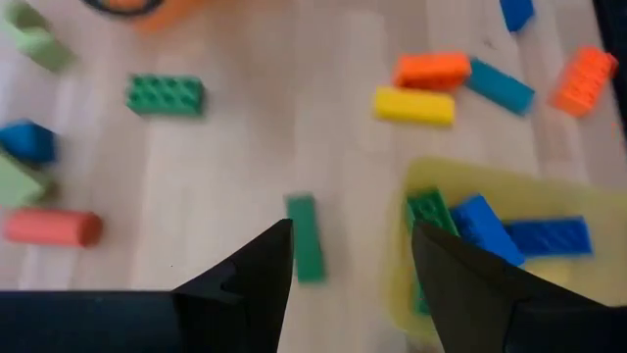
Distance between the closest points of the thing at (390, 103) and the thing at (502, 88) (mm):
31
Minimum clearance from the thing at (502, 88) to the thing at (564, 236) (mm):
104
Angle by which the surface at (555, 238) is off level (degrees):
3
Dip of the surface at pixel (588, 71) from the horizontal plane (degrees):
6
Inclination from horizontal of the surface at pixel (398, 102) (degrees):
7
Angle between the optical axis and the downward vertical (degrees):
14
